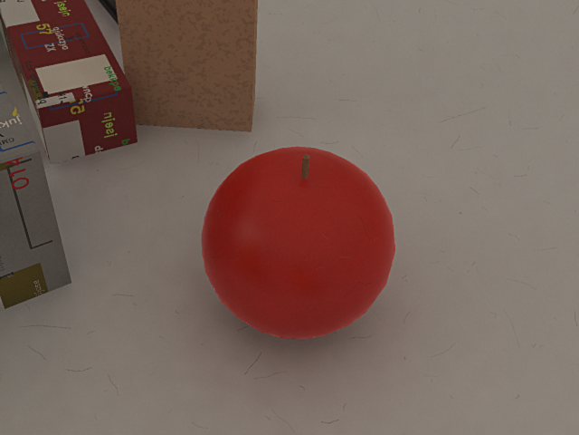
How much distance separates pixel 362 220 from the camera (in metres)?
0.277

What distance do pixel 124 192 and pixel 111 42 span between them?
13.2 centimetres

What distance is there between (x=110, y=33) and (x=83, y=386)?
9.78 inches

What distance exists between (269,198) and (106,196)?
0.410 feet

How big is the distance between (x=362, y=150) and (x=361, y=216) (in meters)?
0.131

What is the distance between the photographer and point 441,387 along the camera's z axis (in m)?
0.305

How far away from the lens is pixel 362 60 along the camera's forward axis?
1.513 feet

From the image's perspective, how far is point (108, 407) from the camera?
0.291 meters

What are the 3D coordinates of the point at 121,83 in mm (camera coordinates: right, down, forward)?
(-83, -66, 371)

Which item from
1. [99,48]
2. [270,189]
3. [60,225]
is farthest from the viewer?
[99,48]

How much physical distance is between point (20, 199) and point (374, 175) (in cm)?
18.1

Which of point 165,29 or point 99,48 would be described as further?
point 99,48

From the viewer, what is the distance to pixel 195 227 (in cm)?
35.8

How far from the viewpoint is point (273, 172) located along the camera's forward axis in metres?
0.283

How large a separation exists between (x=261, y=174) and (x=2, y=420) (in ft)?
0.442

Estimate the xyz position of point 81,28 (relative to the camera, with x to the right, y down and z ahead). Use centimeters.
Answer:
(-11.1, -10.1, 40.2)

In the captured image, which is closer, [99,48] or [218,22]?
[218,22]

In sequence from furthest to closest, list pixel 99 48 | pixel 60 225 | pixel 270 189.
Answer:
pixel 99 48
pixel 60 225
pixel 270 189

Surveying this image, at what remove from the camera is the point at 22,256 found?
0.997 ft

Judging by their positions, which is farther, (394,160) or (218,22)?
(394,160)

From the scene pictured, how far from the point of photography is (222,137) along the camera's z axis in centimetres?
40.4

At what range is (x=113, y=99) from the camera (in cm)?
37.1

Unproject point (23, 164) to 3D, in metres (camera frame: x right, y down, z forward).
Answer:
(-0.097, -0.019, 0.275)
